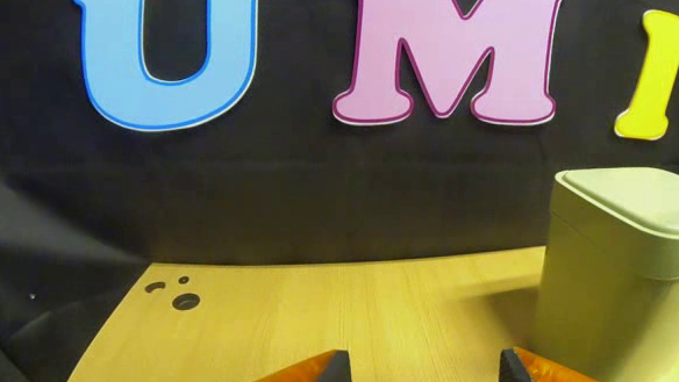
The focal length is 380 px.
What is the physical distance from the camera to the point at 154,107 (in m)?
0.480

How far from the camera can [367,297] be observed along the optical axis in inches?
22.58

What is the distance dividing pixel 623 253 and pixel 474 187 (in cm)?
33.9

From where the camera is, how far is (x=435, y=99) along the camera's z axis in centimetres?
50.5

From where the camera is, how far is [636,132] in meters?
0.519

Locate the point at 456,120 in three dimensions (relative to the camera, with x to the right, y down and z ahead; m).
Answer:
(0.170, -0.121, 0.523)

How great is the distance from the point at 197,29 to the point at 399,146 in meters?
0.354

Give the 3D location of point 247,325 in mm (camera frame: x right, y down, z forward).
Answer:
(-148, 226, 518)

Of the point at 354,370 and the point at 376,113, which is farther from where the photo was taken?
the point at 376,113

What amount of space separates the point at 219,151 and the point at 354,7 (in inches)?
11.83

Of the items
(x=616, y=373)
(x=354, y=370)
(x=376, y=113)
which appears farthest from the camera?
(x=376, y=113)

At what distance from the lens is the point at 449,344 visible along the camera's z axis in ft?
1.480

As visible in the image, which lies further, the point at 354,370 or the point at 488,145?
the point at 488,145

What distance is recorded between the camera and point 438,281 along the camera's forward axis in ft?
1.963

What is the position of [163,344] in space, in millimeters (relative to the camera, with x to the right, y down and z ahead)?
(-275, 251, 468)

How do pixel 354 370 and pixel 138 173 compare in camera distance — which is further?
pixel 138 173

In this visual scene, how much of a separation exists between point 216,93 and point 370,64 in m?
0.216

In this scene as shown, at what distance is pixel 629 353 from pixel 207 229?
64.2cm

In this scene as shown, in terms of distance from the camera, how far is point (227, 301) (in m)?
0.580

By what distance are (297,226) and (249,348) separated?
0.794 ft

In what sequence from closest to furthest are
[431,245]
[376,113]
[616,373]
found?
[616,373]
[376,113]
[431,245]

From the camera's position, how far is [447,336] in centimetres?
46.7

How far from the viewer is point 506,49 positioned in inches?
18.45
